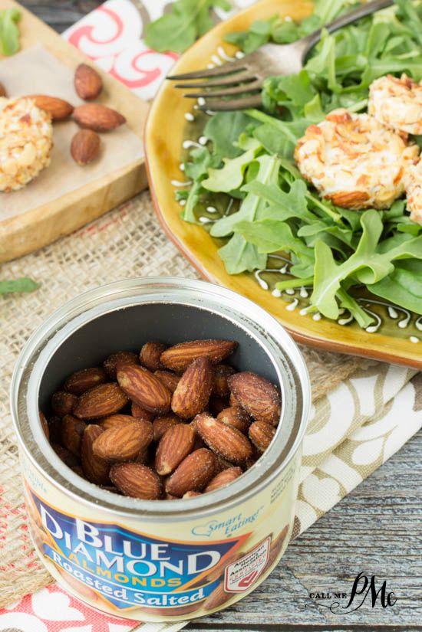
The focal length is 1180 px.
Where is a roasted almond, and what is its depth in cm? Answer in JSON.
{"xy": [196, 351], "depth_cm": 34.0}
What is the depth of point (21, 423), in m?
0.301
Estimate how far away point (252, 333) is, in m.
0.328
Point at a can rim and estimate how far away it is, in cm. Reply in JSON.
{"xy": [100, 309], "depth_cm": 33.4}
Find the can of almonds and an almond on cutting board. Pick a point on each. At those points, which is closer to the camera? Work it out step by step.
Can of almonds: pixel (196, 496), depth ~ 29.4 cm
Almond on cutting board: pixel (97, 117), depth ~ 45.9 cm
Comparison: 29.4 < 45.9
Answer: can of almonds
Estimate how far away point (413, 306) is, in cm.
38.1
